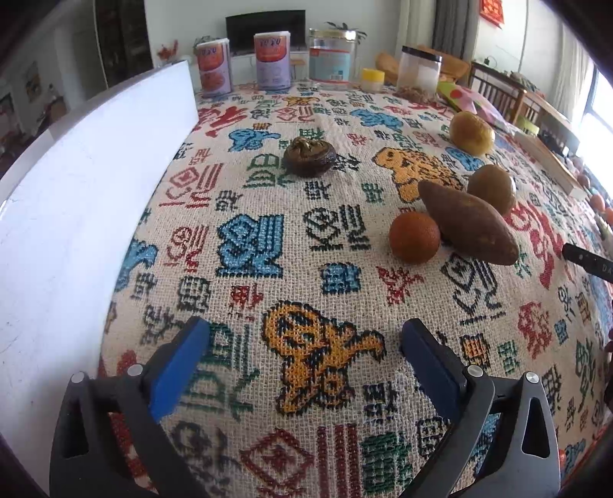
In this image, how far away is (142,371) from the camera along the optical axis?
0.204 ft

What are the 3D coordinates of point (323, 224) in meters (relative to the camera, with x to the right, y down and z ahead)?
(0.013, -0.019, 0.155)

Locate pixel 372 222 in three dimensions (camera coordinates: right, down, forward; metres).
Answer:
(0.047, -0.022, 0.158)

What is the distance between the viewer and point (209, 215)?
0.531ft

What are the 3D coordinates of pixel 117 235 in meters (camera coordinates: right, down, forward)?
(-0.132, -0.013, 0.130)

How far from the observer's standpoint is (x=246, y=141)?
23.0cm

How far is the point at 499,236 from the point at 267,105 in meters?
0.339

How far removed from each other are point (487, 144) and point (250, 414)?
35.7 centimetres

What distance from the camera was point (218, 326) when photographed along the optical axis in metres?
0.114

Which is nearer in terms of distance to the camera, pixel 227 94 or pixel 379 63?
pixel 227 94

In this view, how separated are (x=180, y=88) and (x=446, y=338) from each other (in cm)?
34.6

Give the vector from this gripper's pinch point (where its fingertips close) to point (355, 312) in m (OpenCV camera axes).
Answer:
(0.027, -0.005, -0.013)

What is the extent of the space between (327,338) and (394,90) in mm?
536

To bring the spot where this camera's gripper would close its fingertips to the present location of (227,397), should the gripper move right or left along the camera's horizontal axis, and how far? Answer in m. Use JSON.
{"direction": "left", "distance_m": 0.035}

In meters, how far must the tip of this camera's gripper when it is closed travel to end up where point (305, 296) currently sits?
0.014

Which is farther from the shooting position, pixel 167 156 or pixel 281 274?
pixel 167 156

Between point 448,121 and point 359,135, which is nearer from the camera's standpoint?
point 359,135

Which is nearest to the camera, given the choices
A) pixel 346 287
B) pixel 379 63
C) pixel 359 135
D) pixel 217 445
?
pixel 217 445

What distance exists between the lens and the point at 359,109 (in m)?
0.299

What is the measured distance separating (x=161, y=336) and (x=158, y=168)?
0.160 m

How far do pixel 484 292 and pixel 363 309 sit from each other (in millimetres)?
89

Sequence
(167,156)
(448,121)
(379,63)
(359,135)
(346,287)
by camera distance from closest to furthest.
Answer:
(346,287) → (167,156) → (359,135) → (448,121) → (379,63)

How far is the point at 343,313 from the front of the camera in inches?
4.67

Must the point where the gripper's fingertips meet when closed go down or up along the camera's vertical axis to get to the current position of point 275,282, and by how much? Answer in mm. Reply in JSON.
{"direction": "up", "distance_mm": 19}

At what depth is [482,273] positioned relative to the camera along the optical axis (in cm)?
13.1

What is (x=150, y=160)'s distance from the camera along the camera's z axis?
16.9 centimetres

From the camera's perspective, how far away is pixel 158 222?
0.158 metres
